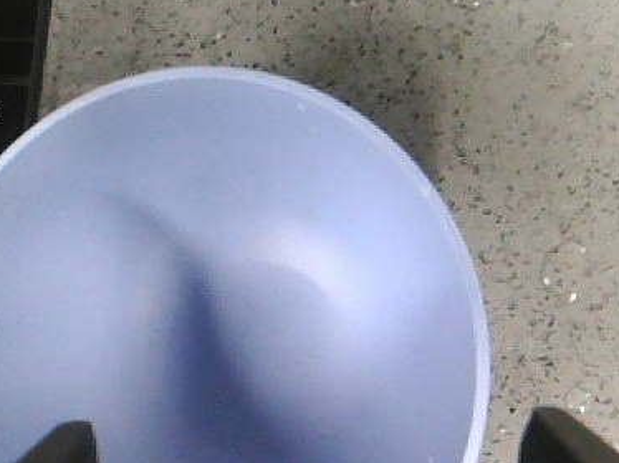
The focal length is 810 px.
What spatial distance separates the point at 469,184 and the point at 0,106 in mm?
174

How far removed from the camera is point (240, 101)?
8.51 inches

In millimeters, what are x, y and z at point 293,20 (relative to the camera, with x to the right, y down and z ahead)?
(-6, -75, 289)

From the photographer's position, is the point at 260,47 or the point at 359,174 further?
the point at 260,47

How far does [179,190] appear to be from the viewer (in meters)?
0.26

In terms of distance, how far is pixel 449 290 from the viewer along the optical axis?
0.641 ft

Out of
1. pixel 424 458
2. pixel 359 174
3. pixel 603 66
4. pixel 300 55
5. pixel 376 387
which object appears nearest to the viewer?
pixel 424 458

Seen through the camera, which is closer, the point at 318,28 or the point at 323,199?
the point at 323,199

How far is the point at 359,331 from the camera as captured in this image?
0.819 feet

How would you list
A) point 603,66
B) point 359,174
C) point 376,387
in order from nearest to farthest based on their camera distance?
point 359,174 < point 376,387 < point 603,66

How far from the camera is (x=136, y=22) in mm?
302

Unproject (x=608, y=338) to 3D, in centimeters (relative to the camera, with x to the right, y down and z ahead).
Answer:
(9.2, 3.3, 24.9)

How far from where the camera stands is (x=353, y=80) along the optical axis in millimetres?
281

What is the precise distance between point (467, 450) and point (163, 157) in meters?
0.12

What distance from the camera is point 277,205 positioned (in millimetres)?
258

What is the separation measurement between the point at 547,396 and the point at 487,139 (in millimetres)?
84

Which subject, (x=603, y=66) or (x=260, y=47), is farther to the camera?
(x=260, y=47)

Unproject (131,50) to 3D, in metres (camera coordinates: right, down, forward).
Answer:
(-0.065, -0.066, 0.300)

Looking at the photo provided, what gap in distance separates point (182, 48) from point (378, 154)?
0.403 feet

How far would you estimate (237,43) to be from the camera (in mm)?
292

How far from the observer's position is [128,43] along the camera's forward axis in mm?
301

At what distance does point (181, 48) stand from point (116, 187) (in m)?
0.07

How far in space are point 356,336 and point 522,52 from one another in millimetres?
110
